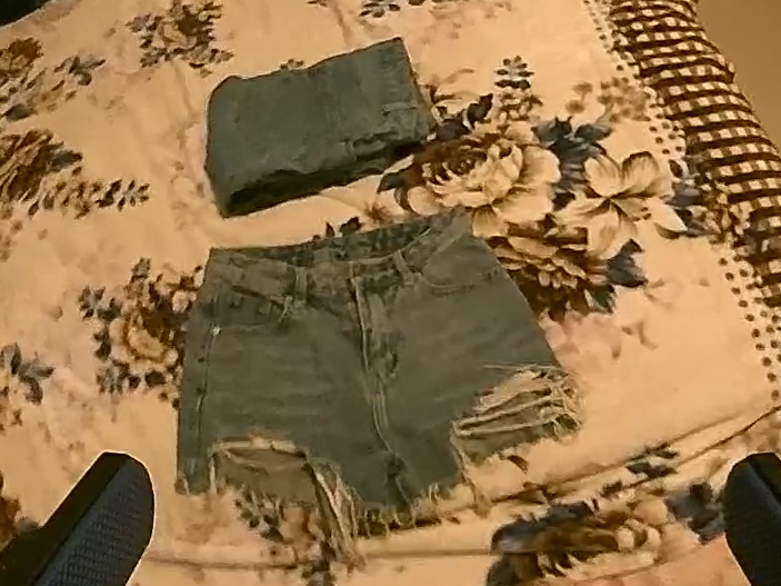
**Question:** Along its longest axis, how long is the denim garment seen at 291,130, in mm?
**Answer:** 308 mm.

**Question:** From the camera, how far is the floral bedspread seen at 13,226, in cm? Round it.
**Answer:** 90 cm.

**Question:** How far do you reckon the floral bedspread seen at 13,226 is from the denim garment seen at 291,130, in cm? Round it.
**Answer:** 47 cm.

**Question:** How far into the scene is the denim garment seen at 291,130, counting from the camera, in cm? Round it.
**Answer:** 88 cm.

